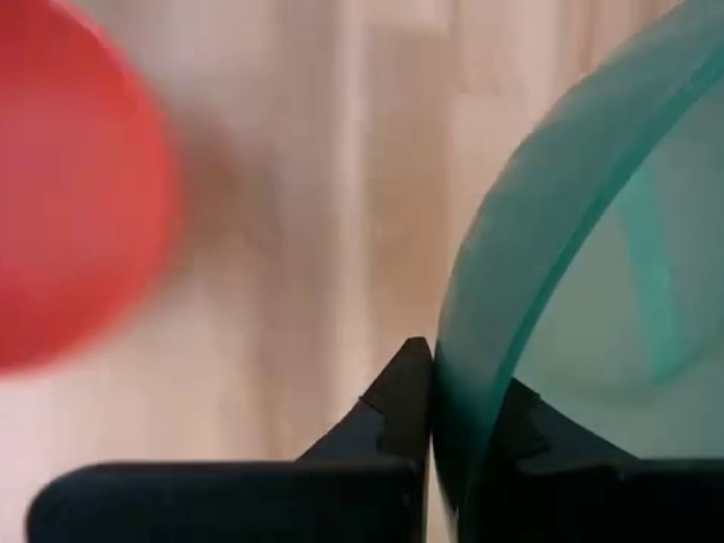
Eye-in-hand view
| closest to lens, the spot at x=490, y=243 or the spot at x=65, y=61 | the spot at x=490, y=243 |
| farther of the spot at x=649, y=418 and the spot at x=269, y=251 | the spot at x=269, y=251 |
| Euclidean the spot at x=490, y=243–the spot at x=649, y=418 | 0.095 meters |
